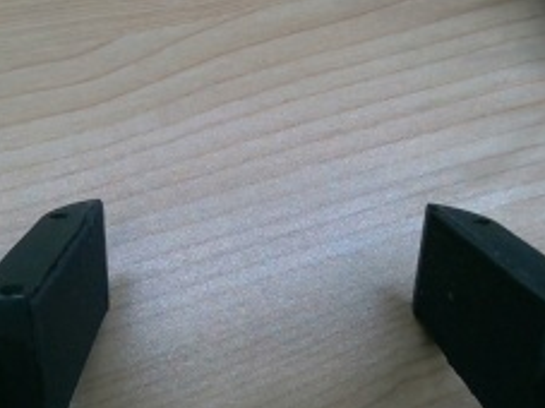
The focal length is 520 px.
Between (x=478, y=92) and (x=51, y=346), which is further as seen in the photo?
(x=478, y=92)

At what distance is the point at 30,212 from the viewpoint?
0.383 feet

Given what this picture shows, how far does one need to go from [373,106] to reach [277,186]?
37 millimetres

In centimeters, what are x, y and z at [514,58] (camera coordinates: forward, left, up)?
(15.8, -6.9, 4.2)

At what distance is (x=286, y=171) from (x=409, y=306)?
0.138 ft

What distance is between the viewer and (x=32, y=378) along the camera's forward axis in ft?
0.207

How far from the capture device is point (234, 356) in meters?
0.107

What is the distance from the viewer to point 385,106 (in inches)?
5.67

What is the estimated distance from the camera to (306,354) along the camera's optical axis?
0.359ft

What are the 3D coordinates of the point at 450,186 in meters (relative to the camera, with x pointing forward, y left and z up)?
(0.134, -0.043, 0.004)

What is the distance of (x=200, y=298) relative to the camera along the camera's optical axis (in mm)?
112

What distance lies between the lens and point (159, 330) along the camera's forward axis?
0.108m

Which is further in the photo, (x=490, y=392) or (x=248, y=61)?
(x=248, y=61)

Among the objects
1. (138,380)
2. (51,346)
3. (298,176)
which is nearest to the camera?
(51,346)

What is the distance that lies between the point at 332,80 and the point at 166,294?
75mm

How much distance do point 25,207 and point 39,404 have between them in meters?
0.065

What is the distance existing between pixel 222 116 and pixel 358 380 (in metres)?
0.072

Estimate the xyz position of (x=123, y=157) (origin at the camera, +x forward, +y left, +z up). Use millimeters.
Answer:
(127, 37, 12)

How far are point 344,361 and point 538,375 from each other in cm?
4.5

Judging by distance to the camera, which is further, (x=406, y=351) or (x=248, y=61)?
(x=248, y=61)

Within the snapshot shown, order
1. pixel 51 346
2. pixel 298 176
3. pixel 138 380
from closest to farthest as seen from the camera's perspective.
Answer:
pixel 51 346 < pixel 138 380 < pixel 298 176

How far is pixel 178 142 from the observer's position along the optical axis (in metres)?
0.131

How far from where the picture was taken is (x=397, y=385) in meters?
0.109
